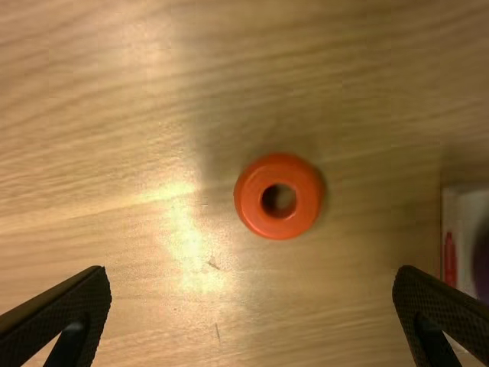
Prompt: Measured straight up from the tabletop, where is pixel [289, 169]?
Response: Relative to the tabletop, the height of pixel [289, 169] is 1.9 cm.

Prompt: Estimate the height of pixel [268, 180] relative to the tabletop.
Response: Relative to the tabletop, the height of pixel [268, 180] is 1.9 cm.

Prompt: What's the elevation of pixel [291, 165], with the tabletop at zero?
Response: Relative to the tabletop, the height of pixel [291, 165] is 1.8 cm.

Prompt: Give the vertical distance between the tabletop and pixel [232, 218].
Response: Pixel [232, 218] is 0.0 cm above the tabletop.

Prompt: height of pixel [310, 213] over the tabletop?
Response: Relative to the tabletop, the height of pixel [310, 213] is 1.9 cm.

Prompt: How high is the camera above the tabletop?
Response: The camera is 15.7 cm above the tabletop.

